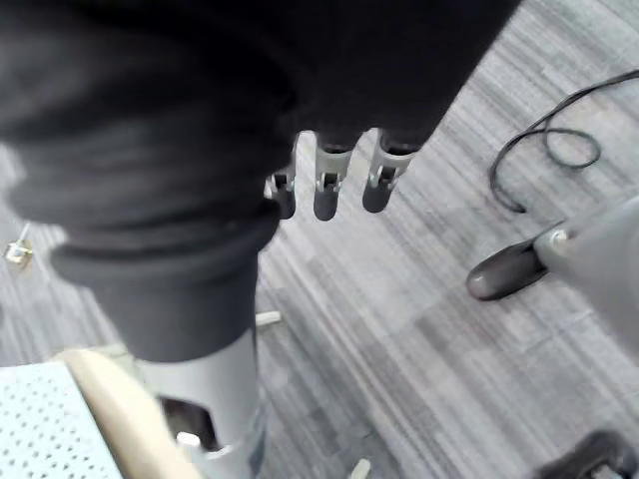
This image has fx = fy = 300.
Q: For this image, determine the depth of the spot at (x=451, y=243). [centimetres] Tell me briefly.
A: The z-distance from the camera to the spot at (x=451, y=243) is 55.9 cm.
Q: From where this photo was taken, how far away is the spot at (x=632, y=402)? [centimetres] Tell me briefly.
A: The spot at (x=632, y=402) has a depth from the camera of 44.3 cm.
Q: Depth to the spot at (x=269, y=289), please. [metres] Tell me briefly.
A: The range from the camera to the spot at (x=269, y=289) is 0.697 m.
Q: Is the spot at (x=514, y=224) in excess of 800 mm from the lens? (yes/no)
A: No.
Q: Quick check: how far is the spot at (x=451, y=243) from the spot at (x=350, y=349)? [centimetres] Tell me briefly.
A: Taking depth into account, the spot at (x=451, y=243) and the spot at (x=350, y=349) are 28.4 cm apart.
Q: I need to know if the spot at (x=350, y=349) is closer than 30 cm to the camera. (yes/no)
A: No.
